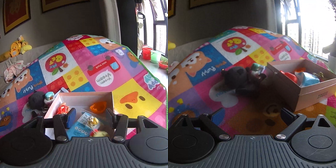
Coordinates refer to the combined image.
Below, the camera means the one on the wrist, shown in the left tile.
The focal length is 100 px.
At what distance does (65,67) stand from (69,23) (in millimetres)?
935

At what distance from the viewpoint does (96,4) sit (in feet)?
3.06

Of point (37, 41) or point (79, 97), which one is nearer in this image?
point (79, 97)

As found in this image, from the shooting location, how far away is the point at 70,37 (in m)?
0.66

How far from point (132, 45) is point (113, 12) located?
0.50 metres

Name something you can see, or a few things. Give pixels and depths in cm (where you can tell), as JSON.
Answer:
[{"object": "yellow-green keyring toy", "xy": [100, 134]}, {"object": "blue packet", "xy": [81, 124], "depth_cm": 24.8}, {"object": "box", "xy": [86, 94], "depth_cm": 33.5}, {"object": "red figurine", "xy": [63, 109], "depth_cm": 30.8}]

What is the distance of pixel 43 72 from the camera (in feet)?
1.67

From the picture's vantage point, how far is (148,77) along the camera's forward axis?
418mm

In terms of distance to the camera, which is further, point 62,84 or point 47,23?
point 47,23

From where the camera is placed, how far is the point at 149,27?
2.30 meters

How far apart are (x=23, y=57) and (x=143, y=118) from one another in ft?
4.92

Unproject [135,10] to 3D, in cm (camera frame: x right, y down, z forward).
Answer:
(53.1, -79.6, 69.2)

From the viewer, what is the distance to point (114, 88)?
425mm

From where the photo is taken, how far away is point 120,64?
1.503 feet

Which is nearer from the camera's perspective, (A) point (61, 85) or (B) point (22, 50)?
(A) point (61, 85)

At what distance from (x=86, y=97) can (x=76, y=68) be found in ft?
0.64

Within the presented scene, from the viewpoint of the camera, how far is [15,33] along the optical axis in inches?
46.68

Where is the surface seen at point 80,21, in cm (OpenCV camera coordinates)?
(-6.4, -82.3, 107.0)
